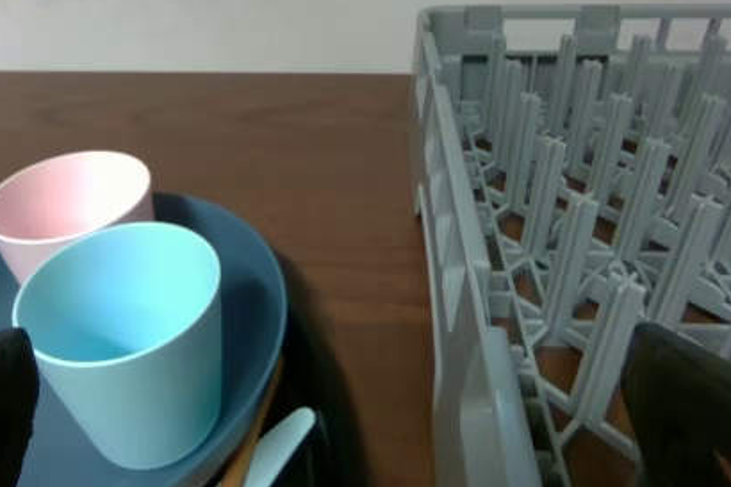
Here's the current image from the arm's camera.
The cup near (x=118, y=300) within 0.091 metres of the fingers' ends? Nope
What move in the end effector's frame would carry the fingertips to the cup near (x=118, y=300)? 0.094 metres left, 0.089 metres down, 0.134 metres forward
